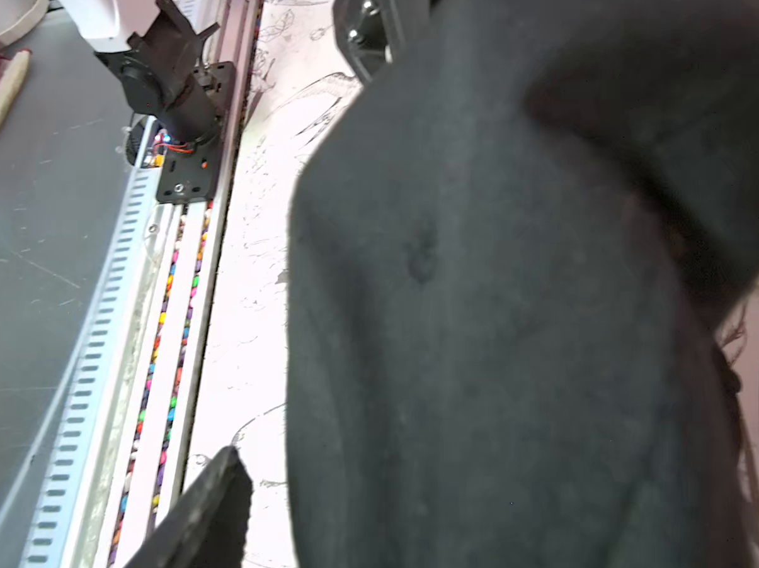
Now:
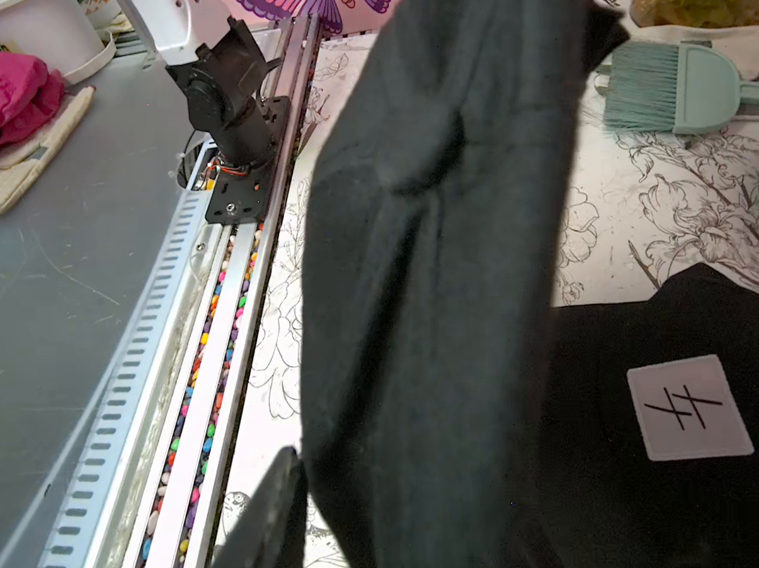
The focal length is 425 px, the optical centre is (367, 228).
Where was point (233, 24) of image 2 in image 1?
[163, 6]
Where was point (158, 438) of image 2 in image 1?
[126, 411]
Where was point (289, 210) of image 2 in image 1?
[237, 186]
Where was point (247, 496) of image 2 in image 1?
[207, 457]
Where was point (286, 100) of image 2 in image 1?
[231, 65]
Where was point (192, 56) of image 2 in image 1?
[123, 46]
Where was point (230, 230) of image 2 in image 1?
[181, 210]
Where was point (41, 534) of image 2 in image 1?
[31, 497]
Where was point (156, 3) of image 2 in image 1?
out of view
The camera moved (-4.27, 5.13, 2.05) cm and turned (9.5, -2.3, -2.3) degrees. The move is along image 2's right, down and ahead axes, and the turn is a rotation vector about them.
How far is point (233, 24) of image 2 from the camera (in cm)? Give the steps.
Match in image 1: (163, 6)
Lens distortion: small, but non-square pixels can throw off triangulation
Estimated depth ≈ 41.7 cm
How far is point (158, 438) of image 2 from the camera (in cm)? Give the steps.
Match in image 1: (126, 411)
Lens distortion: small, but non-square pixels can throw off triangulation
Estimated depth ≈ 35.5 cm
